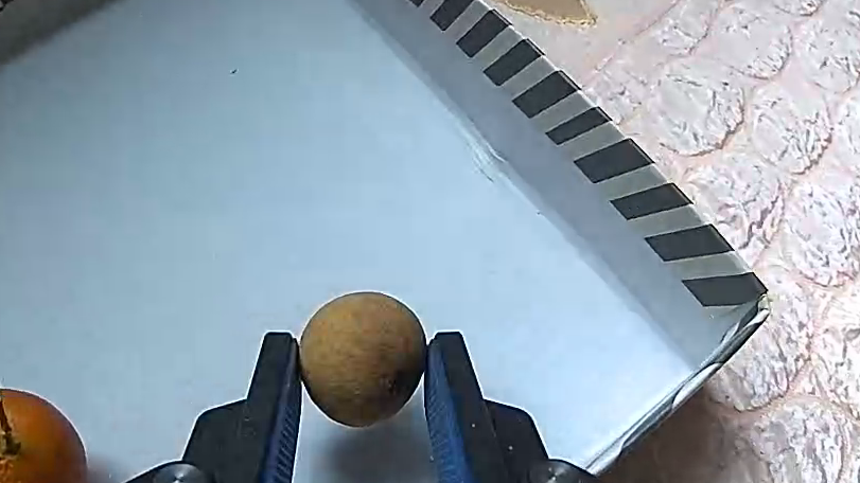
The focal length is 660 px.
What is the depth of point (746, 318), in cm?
11.1
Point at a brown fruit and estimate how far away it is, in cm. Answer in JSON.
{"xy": [365, 343], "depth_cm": 11.5}
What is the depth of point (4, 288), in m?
0.164
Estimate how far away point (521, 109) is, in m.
0.158
